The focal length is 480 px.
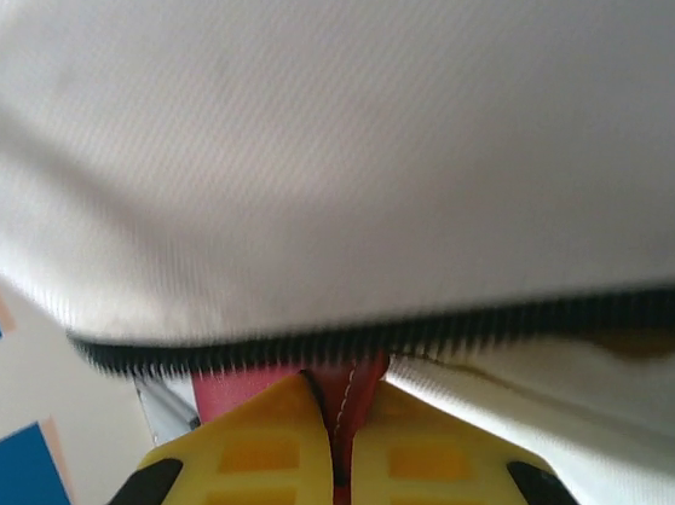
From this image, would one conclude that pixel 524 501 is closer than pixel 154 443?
Yes

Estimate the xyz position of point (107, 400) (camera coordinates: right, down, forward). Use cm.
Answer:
(-32.6, 20.9, 67.4)

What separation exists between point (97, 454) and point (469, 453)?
74.9 centimetres

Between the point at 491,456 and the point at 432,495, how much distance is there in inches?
0.45

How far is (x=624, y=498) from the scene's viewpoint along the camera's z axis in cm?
11.3

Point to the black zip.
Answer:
[437, 329]

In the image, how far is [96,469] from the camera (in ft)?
2.207

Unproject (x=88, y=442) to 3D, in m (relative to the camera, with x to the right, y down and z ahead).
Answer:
(-0.345, 0.265, 0.663)

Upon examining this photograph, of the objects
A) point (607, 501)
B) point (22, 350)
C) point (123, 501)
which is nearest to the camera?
point (123, 501)

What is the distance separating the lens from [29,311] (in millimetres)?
583

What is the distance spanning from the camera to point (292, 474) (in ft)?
0.203

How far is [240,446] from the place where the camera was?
0.232 feet

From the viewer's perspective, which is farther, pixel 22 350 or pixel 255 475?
pixel 22 350

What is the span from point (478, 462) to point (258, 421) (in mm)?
33

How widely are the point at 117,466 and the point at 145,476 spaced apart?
75.4 cm

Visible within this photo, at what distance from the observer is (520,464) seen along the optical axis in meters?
0.064

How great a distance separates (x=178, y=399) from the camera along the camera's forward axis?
0.553 meters

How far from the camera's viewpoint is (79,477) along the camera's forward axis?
0.655 metres
